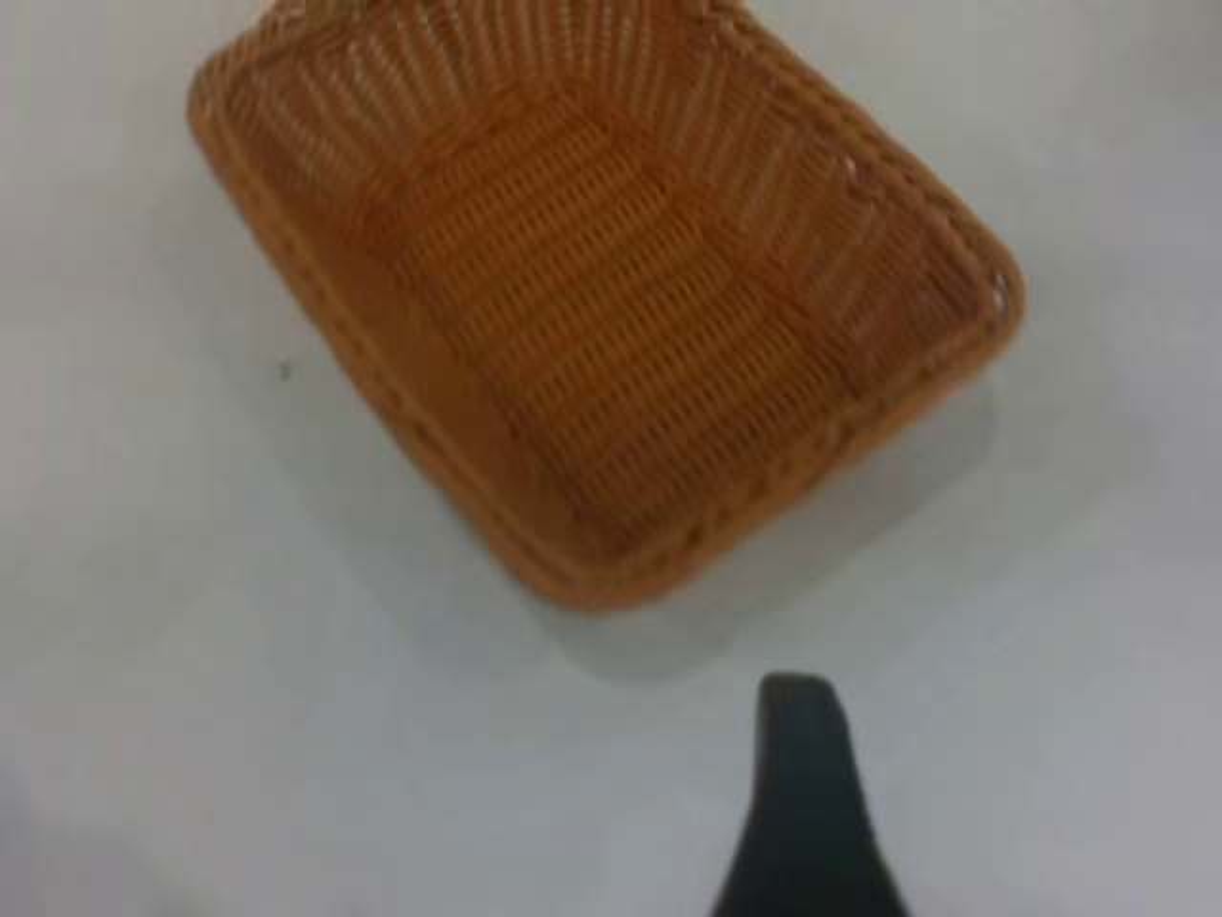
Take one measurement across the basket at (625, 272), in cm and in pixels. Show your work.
Real span: about 19.8 cm
Edge pixels: (361, 388), (795, 59)
Apparent span = sqrt((795 - 361)^2 + (388 - 59)^2) = 545 px
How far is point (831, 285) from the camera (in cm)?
44.4
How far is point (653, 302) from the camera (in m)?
0.474
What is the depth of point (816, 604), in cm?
43.5
